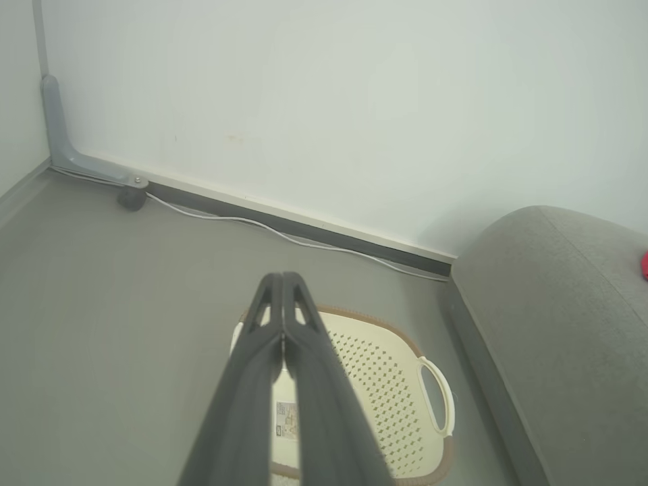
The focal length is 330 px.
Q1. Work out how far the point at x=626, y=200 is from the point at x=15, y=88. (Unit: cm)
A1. 136.6 cm

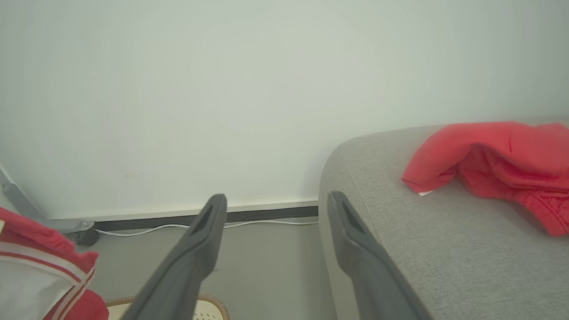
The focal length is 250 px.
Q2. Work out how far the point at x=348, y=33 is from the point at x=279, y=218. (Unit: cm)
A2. 57.2 cm

